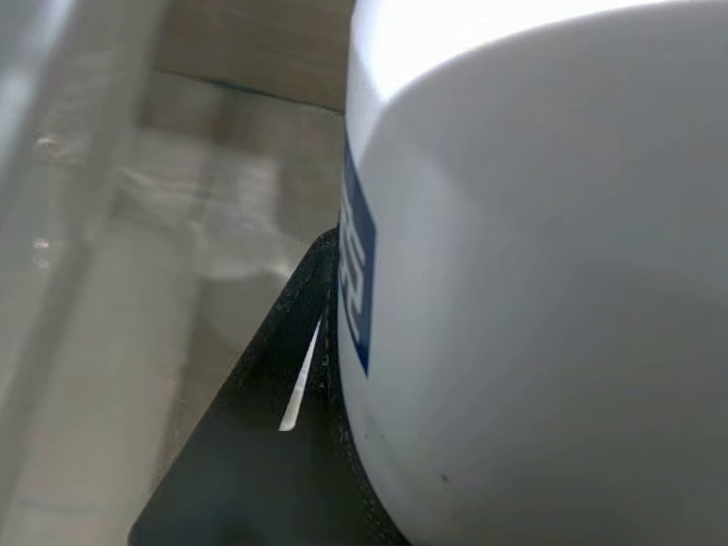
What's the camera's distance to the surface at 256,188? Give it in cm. It's 59.4 cm away.
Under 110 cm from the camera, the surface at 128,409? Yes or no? yes
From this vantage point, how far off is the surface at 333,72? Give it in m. The surface at 333,72 sits about 0.584 m away.
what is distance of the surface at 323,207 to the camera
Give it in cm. 59.3 cm or so.
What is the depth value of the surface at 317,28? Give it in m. Roughly 0.536 m.
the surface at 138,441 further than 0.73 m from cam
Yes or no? no
